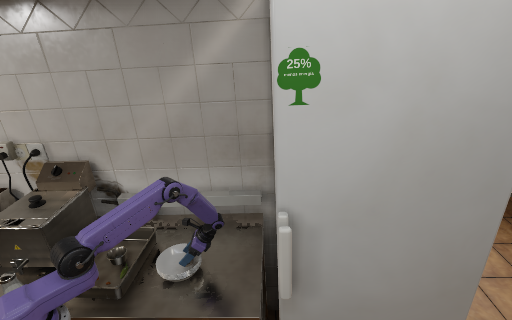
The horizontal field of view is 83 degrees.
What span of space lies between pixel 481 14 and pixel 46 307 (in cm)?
113.2

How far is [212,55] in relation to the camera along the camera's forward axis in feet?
3.963

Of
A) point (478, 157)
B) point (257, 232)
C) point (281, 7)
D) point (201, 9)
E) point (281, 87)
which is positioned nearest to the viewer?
point (281, 7)

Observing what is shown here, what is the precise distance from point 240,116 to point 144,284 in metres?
0.791

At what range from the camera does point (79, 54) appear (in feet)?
4.034

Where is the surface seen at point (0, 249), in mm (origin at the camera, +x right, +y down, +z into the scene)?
(-1038, 364, 1179)

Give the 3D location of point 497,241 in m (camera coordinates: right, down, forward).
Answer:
(1.885, 0.636, 2.265)

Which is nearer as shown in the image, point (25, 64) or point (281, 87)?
point (281, 87)

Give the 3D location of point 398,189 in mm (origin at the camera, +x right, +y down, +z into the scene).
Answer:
(365, 76, 743)

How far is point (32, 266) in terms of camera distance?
1210 millimetres

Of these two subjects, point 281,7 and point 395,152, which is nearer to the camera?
point 281,7

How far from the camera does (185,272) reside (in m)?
1.082

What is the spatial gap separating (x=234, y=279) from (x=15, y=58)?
1.314 metres

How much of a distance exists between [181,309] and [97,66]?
1.042m

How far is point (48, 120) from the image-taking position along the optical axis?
1359 mm

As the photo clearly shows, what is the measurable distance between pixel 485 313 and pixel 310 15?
2075 mm

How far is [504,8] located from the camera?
0.569 metres

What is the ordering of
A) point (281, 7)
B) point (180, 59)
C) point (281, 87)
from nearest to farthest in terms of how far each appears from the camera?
1. point (281, 7)
2. point (281, 87)
3. point (180, 59)

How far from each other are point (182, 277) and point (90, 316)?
326mm

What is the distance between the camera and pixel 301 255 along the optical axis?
846mm

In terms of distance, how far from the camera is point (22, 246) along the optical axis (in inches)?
45.94

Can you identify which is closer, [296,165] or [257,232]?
[296,165]

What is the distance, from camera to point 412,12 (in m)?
0.578
